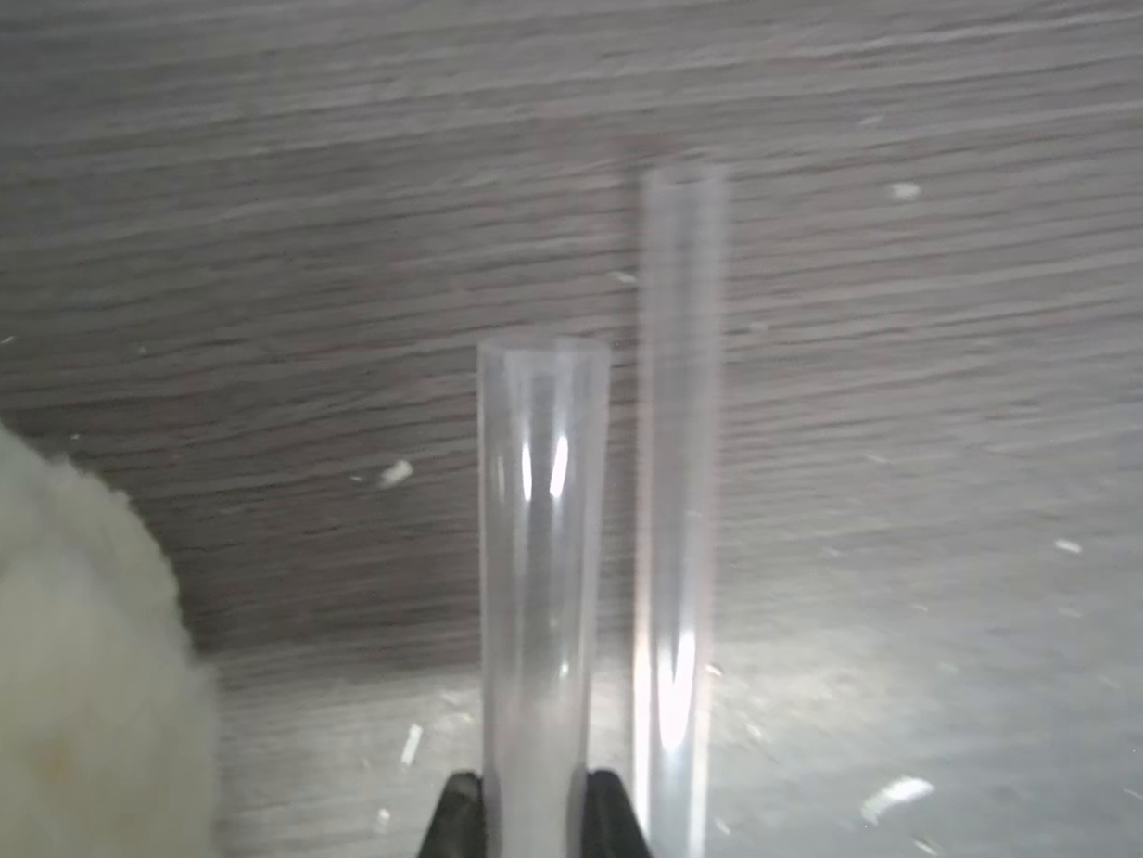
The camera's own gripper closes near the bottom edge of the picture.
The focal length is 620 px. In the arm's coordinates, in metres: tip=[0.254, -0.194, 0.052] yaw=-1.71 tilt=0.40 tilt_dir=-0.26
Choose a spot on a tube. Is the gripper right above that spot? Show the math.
Tube: at (687, 187)
Going straight down, the gripper lands at: (516, 813)
Offset right in the picture ≈ 0.036 m
Offset up in the picture ≈ 0.100 m
Picture right, in the arm's axes = (cos(yaw), sin(yaw)) = (cos(-1.71), sin(-1.71)) = (-0.139, -0.990)
Picture up, in the arm's axes = (-sin(yaw), cos(yaw)) = (0.990, -0.139)
Move = offset right × picture right + offset up × picture up = 0.036 × (-0.139, -0.990) + 0.100 × (0.990, -0.139) = (0.094, -0.050) m
Goal = tip + move = (0.254, -0.194) + (0.094, -0.050) = (0.348, -0.244) m
Length of the move = √(0.094² + (-0.050)²) = 0.106 m
Lined up (within 0.02 m)? 0.106 ≥ 0.02, so no
